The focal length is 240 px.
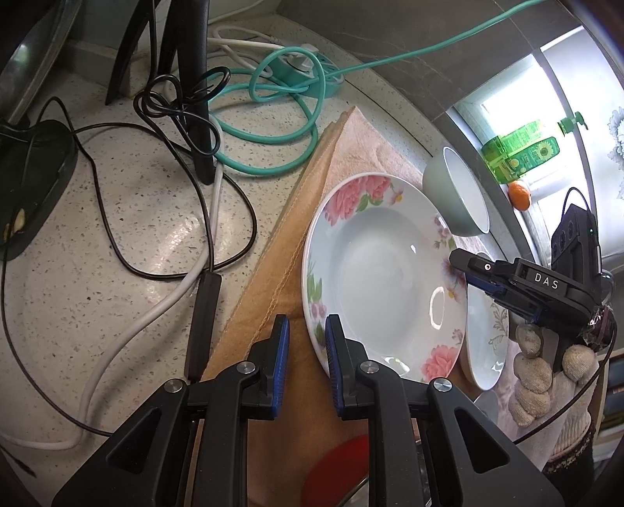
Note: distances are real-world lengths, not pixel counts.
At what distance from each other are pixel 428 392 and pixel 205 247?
0.153 metres

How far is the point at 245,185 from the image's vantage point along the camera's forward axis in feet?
0.626

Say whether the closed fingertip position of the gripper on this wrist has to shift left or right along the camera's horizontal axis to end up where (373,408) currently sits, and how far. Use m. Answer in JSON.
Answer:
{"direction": "right", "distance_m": 0.021}

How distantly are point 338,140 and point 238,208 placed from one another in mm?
110

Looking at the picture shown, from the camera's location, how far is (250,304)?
132 millimetres

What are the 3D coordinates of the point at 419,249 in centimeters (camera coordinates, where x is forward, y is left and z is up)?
(20.3, -10.3, 0.9)

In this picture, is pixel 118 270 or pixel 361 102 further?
pixel 361 102

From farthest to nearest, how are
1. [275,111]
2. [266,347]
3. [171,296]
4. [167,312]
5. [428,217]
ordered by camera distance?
[275,111] > [428,217] > [167,312] > [171,296] > [266,347]

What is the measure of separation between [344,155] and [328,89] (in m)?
0.147

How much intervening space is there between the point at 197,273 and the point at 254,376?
0.287 ft

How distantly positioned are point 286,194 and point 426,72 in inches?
13.52

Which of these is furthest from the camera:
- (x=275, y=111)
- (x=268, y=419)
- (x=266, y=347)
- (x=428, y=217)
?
(x=275, y=111)

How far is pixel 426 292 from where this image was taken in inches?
7.90

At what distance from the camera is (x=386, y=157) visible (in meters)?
0.247

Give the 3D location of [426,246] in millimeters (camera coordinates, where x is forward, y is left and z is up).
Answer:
(203, -110, 12)

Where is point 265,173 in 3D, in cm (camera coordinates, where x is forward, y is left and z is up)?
(19.2, 3.6, 7.2)

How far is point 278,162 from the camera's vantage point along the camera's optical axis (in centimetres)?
21.4

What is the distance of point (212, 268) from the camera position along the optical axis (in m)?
0.148

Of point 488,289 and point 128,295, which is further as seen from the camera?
point 488,289

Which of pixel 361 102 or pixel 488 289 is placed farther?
pixel 361 102

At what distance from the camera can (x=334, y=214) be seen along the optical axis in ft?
0.485

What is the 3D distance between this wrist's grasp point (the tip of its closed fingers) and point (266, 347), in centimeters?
4.2

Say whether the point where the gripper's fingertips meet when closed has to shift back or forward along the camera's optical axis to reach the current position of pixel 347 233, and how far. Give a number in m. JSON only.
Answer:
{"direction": "forward", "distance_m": 0.035}

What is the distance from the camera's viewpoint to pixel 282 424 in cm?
12.4

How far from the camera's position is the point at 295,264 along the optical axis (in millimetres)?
147

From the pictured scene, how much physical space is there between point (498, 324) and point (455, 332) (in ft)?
0.609

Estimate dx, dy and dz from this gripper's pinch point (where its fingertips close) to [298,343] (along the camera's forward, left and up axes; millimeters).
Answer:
(13, 5, -18)
